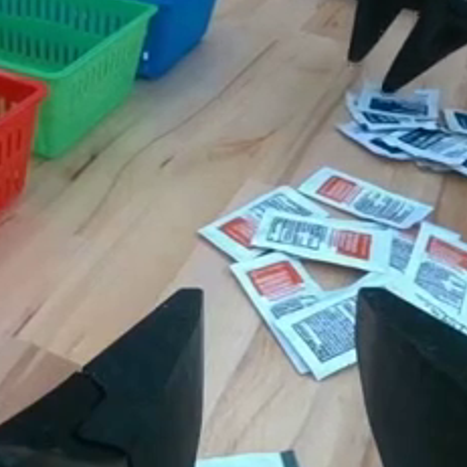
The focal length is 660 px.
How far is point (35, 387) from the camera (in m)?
0.234
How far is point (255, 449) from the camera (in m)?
0.222
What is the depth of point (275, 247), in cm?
30.3
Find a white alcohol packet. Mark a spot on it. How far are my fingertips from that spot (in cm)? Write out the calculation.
Where the fingertips would meet: at (285, 322), depth ≈ 11.0 cm
White alcohol packet: at (330, 184), depth ≈ 35.0 cm
Forward = object depth − fingertip depth = 35.0 − 11.0 = 24.0 cm
Right of the fingertips ≈ 4.6 cm
Down from the fingertips ≈ -3.1 cm
Total distance = √(forward² + right² + down²) = √(24.0² + 4.6² + (-3.1)²) = 24.6 cm
